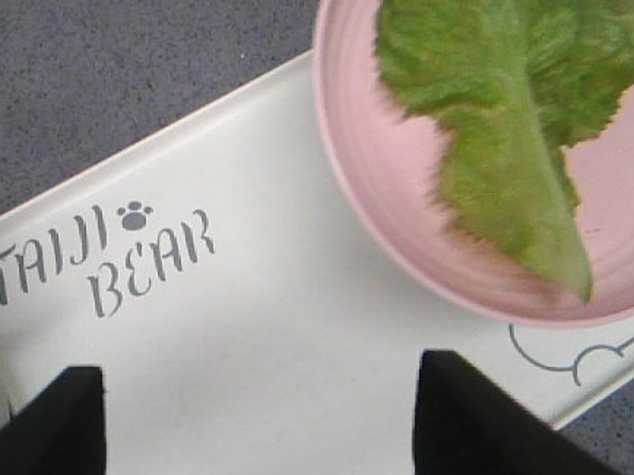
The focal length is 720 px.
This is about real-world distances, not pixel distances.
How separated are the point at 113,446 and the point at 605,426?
9.96 inches

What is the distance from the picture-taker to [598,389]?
393 millimetres

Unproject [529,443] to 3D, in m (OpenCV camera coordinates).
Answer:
(0.025, 0.025, 0.090)

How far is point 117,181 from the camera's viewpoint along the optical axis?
43.0 cm

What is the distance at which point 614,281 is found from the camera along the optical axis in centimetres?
32.3

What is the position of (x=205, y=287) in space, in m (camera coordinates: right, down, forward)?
(-0.064, 0.028, 0.406)

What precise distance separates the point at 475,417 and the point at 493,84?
9.43 inches

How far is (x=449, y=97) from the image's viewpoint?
31.7 cm

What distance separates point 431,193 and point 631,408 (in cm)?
17.1

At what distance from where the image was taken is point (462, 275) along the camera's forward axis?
31.1cm

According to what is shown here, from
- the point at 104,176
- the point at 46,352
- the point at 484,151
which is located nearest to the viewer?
the point at 484,151

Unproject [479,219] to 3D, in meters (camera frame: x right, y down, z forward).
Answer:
(0.068, -0.008, 0.313)

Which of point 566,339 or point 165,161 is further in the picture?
point 165,161

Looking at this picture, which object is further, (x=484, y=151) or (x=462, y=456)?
(x=484, y=151)

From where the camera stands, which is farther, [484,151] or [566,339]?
[566,339]

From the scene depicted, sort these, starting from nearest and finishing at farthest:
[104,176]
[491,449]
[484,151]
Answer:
1. [491,449]
2. [484,151]
3. [104,176]

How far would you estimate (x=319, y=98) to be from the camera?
28.4 centimetres

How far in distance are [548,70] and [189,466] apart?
0.258m

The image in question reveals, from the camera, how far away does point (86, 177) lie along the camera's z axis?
42.4 centimetres

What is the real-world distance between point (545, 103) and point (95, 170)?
253 mm

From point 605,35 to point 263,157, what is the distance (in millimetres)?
198

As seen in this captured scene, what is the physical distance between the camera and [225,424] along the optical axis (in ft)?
1.241

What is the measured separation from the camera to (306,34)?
480 millimetres
